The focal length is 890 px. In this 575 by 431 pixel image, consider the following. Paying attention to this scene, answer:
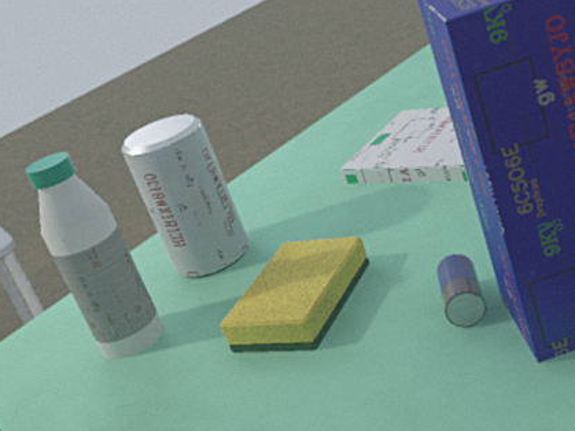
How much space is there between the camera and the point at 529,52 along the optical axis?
0.424 metres

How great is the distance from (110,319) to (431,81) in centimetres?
49.9

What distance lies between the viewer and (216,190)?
0.725 meters

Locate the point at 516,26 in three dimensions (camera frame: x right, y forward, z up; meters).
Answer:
(0.111, 0.418, 0.092)

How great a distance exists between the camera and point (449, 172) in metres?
0.744

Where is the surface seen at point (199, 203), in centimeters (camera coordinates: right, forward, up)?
(-6.9, 71.7, 1.0)

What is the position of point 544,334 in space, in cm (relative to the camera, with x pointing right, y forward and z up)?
(14.4, 49.0, -6.7)

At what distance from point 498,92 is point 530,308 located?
127mm

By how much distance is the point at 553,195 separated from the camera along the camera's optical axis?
1.495 ft

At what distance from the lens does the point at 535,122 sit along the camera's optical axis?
0.439m

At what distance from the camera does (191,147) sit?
704mm

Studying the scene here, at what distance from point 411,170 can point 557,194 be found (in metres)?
0.314

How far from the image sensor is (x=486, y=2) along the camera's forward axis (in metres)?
0.422

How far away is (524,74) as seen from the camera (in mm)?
428

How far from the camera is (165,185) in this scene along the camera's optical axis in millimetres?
707
